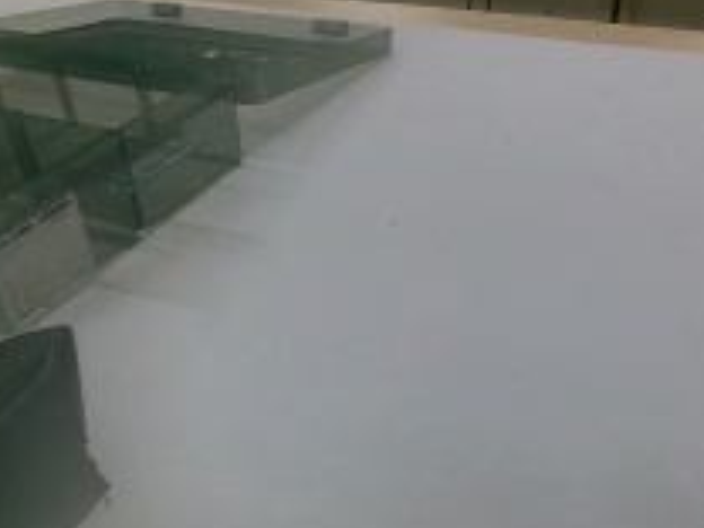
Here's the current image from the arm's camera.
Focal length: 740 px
which one is more distant the point at [580, 438] or the point at [397, 353] the point at [397, 353]
Please report the distance between the lens and the point at [126, 323]. Measure in mm. 223 mm
So which is further, the point at [614, 228] or the point at [306, 367]? the point at [614, 228]
Check whether the point at [79, 89] lies at a greater depth than the point at [407, 445]. yep
how far is it the point at [79, 89] to the point at [126, 323]
Measure in mm. 158 mm
